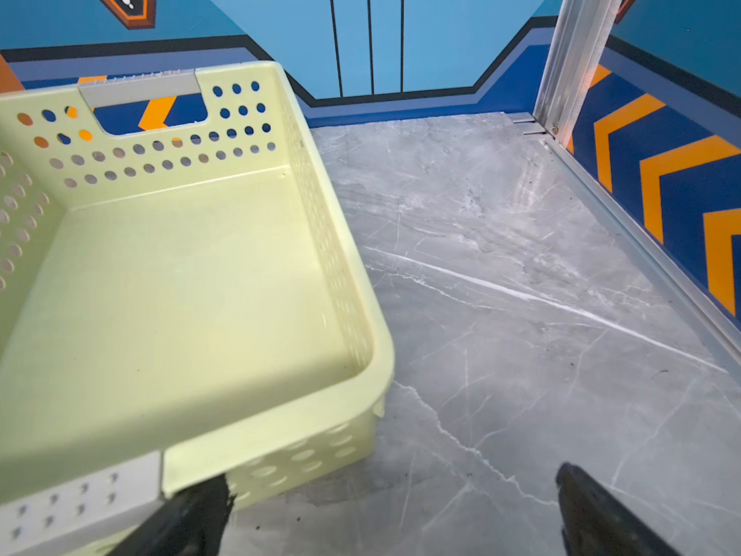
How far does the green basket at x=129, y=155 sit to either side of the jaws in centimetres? left: 19.9
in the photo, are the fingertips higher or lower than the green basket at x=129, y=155 lower
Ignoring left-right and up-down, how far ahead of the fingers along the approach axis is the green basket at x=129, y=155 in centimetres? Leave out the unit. 20.5
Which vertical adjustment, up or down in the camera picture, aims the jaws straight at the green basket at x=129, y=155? up
